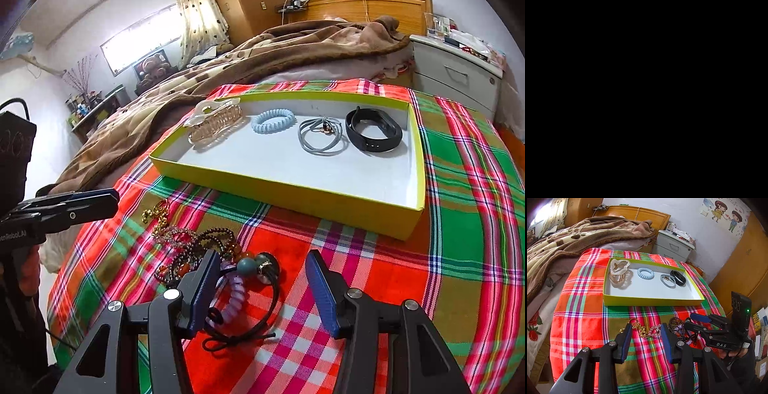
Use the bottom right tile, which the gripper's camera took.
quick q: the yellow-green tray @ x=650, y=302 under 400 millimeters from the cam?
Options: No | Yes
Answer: Yes
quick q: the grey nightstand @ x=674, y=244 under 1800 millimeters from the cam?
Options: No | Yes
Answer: Yes
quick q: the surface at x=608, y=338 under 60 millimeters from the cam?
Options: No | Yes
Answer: No
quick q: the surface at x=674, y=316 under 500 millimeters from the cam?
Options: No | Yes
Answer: Yes
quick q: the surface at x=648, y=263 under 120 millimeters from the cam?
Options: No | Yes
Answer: No
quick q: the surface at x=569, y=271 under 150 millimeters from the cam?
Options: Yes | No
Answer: No
